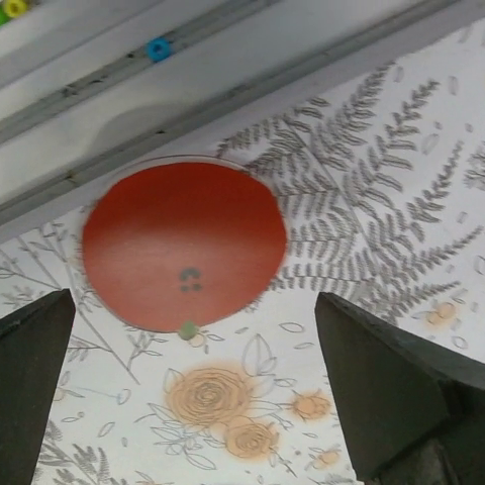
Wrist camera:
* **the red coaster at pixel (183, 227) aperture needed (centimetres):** 8.4
